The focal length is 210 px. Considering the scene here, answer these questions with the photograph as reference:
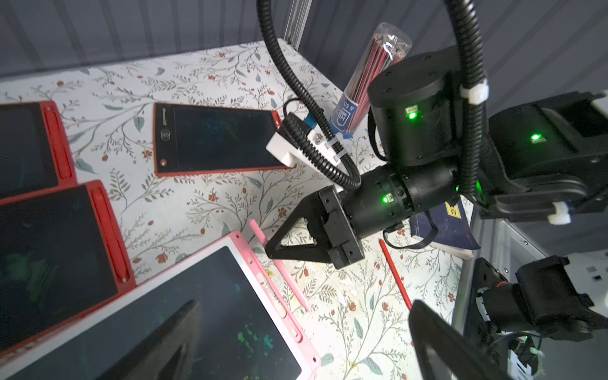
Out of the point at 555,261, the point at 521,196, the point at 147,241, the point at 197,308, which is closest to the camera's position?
the point at 197,308

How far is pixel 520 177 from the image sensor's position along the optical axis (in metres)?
0.150

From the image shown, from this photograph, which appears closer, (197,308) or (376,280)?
(197,308)

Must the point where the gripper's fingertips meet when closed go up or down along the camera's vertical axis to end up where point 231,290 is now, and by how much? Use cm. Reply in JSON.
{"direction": "down", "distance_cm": 6.5}

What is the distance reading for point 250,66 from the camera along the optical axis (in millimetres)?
518

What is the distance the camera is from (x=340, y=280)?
31.7 centimetres

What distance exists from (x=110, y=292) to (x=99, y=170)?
0.497ft

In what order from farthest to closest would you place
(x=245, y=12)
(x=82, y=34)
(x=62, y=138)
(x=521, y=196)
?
(x=245, y=12)
(x=82, y=34)
(x=62, y=138)
(x=521, y=196)

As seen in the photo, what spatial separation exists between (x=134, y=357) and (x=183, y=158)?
0.307 meters

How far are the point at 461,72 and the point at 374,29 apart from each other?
1.781ft

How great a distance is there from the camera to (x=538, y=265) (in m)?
0.327

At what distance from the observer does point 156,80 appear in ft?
1.281

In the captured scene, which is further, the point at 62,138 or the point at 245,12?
the point at 245,12

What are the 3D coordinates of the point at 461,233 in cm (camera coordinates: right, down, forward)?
(31.9, 8.4, 43.1)

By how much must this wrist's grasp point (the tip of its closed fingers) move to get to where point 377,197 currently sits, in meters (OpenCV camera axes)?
(0.065, -0.044, 0.092)

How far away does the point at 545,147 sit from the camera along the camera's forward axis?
14.6cm

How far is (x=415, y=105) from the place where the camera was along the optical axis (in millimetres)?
136

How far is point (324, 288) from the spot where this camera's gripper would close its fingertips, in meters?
0.226

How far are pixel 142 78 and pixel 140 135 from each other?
0.428 feet

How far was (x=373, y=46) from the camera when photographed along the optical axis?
1.207ft

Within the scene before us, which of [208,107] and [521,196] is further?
[208,107]

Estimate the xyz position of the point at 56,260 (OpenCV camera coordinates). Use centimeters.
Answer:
(-25.2, 6.8, 21.7)

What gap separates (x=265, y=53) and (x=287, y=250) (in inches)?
21.21

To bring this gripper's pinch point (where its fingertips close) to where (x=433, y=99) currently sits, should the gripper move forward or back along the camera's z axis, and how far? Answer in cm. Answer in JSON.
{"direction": "forward", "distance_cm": 3.9}

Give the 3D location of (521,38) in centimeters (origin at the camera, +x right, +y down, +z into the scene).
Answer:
(41.7, -27.2, 40.8)

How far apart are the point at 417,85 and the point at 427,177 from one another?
2.90 inches

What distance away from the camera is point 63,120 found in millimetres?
295
